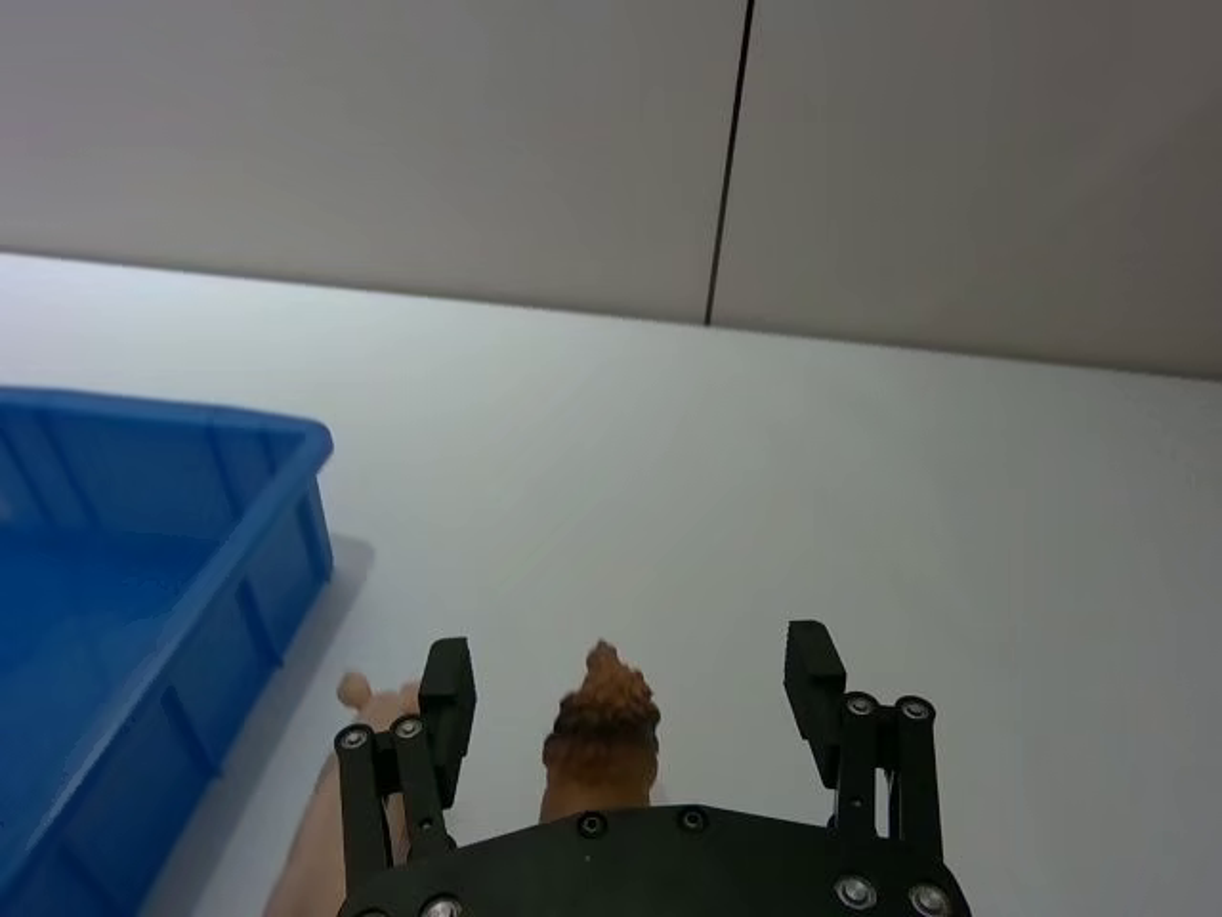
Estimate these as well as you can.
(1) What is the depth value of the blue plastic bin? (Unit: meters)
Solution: roughly 0.334 metres
